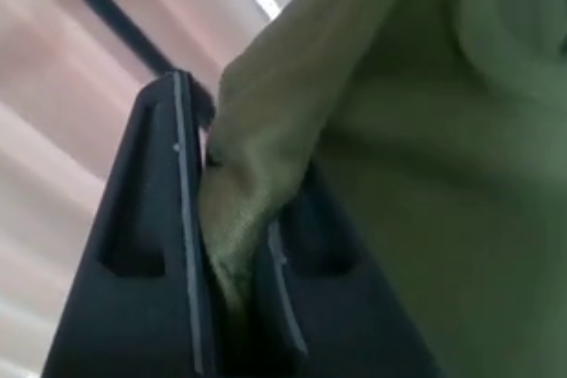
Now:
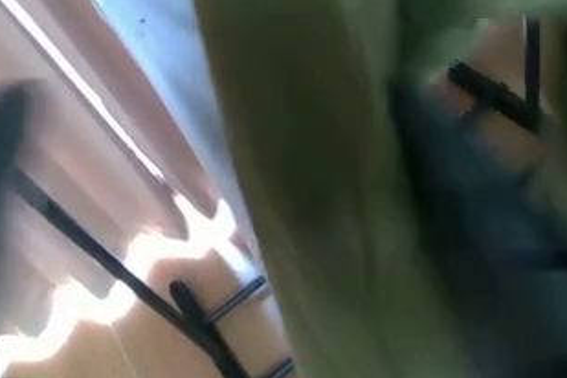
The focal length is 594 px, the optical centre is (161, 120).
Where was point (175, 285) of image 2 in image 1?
hidden
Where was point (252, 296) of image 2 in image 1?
hidden
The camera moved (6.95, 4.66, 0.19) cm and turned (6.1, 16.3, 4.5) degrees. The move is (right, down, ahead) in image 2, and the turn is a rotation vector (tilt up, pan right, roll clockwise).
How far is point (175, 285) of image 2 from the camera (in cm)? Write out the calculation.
Same point in image 1: hidden, so can't triangulate
Depth by eye ≈ 122.0 cm
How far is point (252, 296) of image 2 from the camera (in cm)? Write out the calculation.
Same point in image 1: hidden, so can't triangulate
Depth by eye ≈ 115.7 cm
